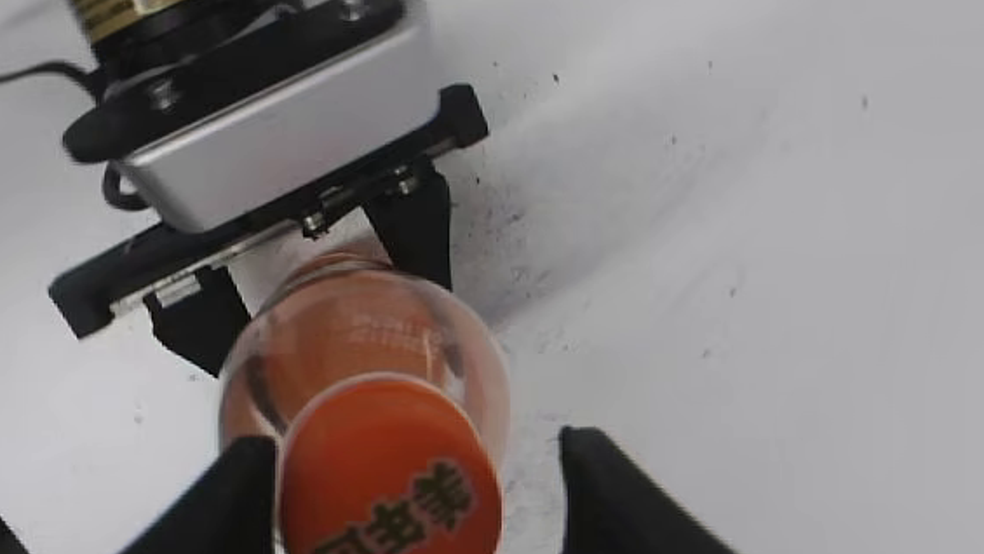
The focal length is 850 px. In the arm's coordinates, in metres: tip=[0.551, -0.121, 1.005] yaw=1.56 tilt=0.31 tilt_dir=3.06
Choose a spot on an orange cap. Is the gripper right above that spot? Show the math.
Orange cap: pixel (389, 502)
Spot straight below the gripper: (422, 500)
Offset right in the picture ≈ -0.005 m
Offset up in the picture ≈ 0.004 m
Picture right, in the arm's axes = (cos(yaw), sin(yaw)) = (cos(1.56), sin(1.56)) = (0.011, 1.000)
Picture up, in the arm's axes = (-sin(yaw), cos(yaw)) = (-1.000, 0.011)
Move = offset right × picture right + offset up × picture up = -0.005 × (0.011, 1.000) + 0.004 × (-1.000, 0.011) = (-0.004, -0.005) m
Goal = tip + move = (0.551, -0.121) + (-0.004, -0.005) = (0.547, -0.126) m
Length of the move = √((-0.004)² + (-0.005)²) = 0.006 m
Lined up (within 0.02 m)? 0.006 < 0.02, so yes
